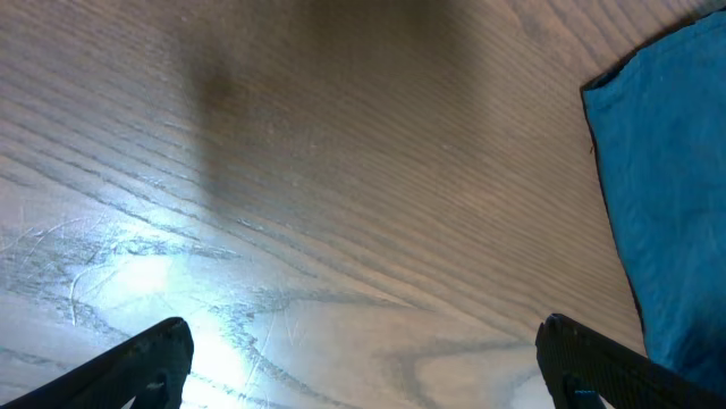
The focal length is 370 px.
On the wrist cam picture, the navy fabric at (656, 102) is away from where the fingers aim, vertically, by 2.2 centimeters up.
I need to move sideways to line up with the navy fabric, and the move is 21.1 centimeters right.
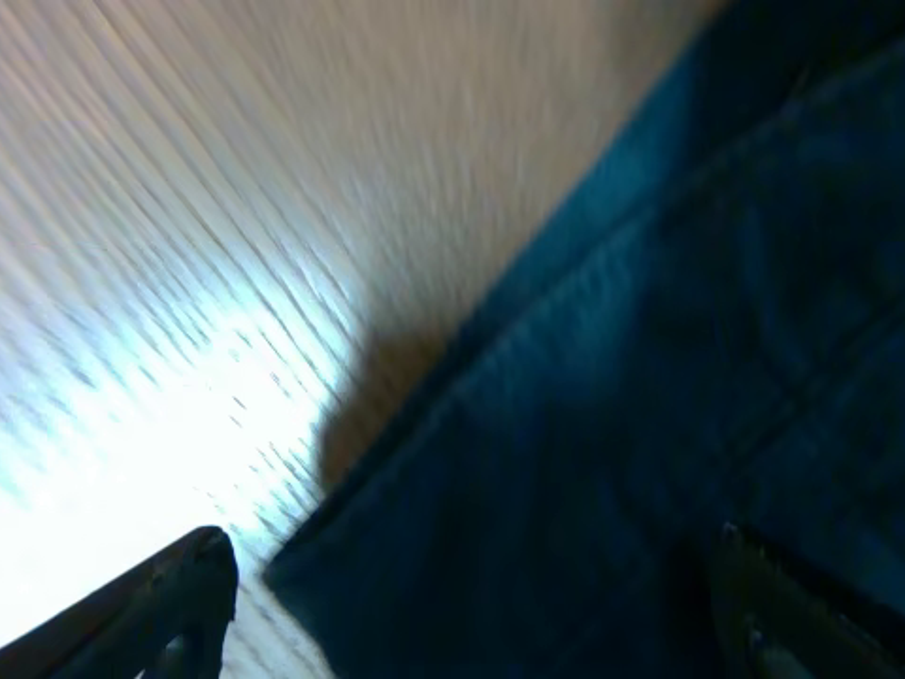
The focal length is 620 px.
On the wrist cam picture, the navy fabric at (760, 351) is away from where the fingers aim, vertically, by 1.8 centimeters up.
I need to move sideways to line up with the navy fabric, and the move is 5.7 centimeters right.
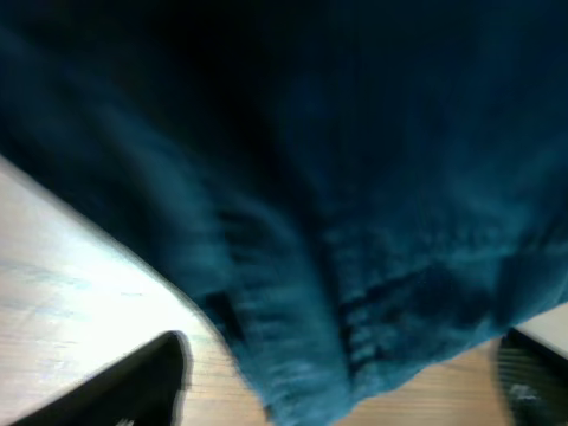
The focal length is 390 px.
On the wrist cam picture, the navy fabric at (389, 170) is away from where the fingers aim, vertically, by 3.9 centimeters up.
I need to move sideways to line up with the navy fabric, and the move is 1.3 centimeters right.
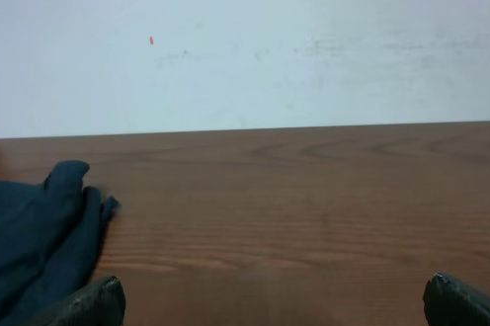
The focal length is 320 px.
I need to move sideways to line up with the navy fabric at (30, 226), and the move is 24.1 centimeters left.
